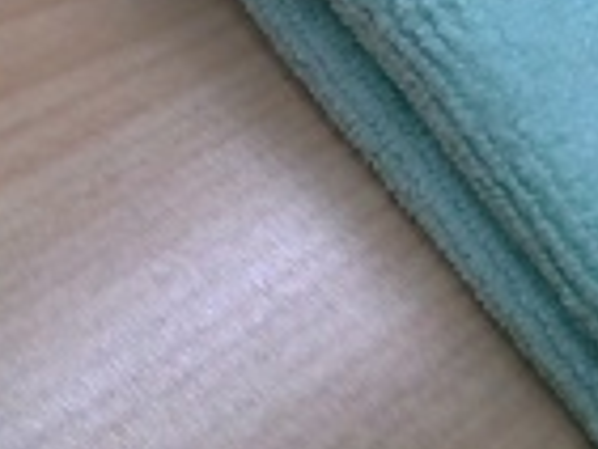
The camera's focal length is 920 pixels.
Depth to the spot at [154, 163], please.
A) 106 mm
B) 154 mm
A

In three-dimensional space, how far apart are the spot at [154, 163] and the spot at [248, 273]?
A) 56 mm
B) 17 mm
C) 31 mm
B

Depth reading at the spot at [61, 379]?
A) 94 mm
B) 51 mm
A

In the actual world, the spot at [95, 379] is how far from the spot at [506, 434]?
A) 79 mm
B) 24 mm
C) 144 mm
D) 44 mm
D

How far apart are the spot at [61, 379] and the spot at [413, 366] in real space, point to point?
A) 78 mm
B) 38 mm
B

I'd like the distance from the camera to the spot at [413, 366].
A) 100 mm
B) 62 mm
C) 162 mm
A

